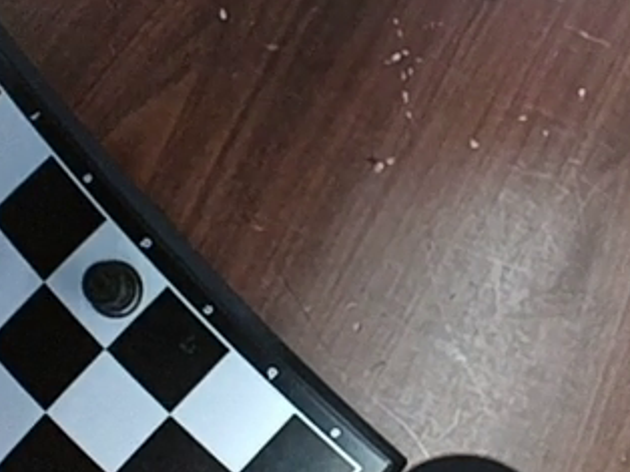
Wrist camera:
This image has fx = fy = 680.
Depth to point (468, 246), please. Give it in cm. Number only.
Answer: 27.4
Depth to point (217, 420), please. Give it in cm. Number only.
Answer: 23.2
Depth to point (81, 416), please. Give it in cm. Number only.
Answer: 22.3
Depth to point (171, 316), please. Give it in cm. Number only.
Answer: 23.4
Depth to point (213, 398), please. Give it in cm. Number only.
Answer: 23.2
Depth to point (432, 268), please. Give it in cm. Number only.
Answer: 27.0
